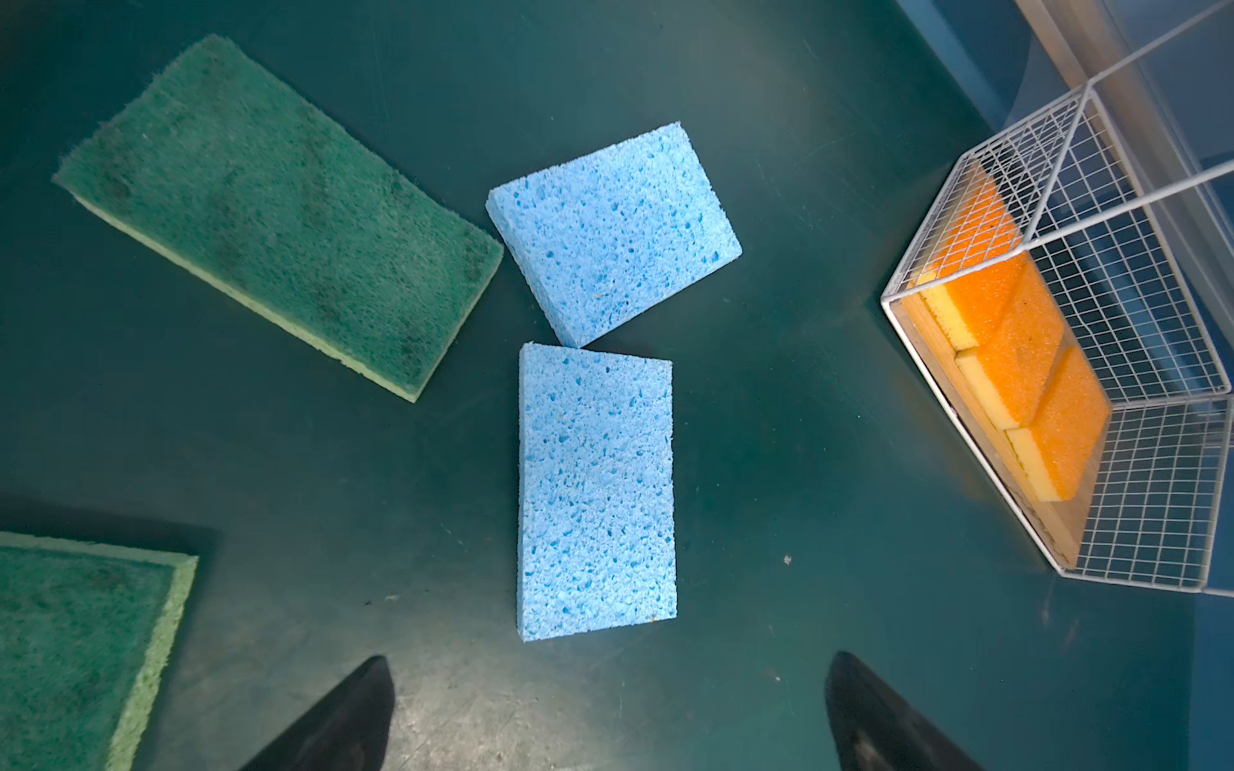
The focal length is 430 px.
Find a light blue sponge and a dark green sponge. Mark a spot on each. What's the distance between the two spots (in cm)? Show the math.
Light blue sponge: at (596, 490), depth: about 19.6 cm
Dark green sponge: at (280, 212), depth: about 15.8 cm
Offset in the image plane: about 15.4 cm
Depth offset = 19.6 - 15.8 = 3.8 cm
Distance = sqrt(offset in the image plane^2 + depth offset^2) = sqrt(15.4^2 + 3.8^2) = 15.9 cm
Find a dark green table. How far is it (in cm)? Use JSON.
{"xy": [834, 466], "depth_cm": 27.6}
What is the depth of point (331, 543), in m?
0.165
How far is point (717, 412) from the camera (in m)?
0.244
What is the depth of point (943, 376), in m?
0.316
